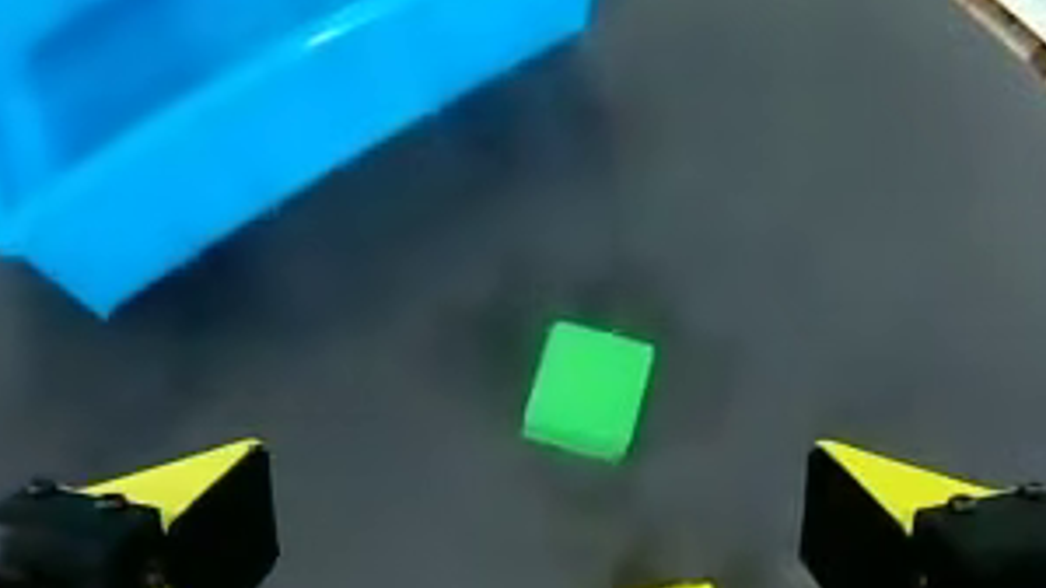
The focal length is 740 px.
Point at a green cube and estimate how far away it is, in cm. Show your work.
Position in the image: (589, 390)
Opposite edges: (532, 376), (640, 404)
Size in pixels = sqrt((640 - 532)^2 + (404 - 376)^2) = 112 px
Physical size ≈ 3.0 cm
Distance = focal length * physical size / size in pixels = 740 * 3.0 / 112 = 19.8 cm
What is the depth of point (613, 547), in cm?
19.7
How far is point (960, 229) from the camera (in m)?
0.26
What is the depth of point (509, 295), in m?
0.23
